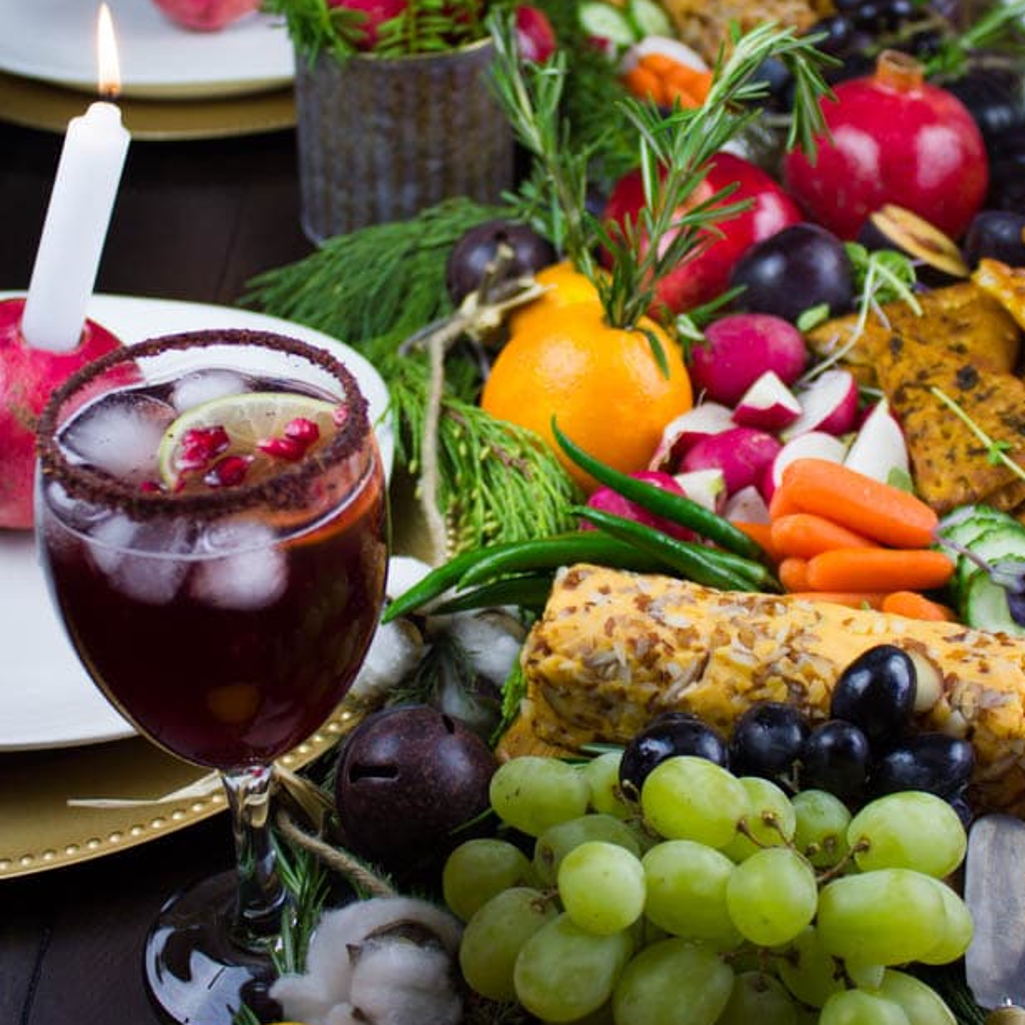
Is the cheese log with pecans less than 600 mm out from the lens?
no
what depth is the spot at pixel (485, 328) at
approx. 1023 mm
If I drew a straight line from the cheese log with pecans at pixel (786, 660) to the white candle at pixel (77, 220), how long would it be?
approx. 244 mm
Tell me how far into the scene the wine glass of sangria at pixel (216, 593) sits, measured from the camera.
approx. 679 mm
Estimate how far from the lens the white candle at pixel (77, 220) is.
approx. 801 mm
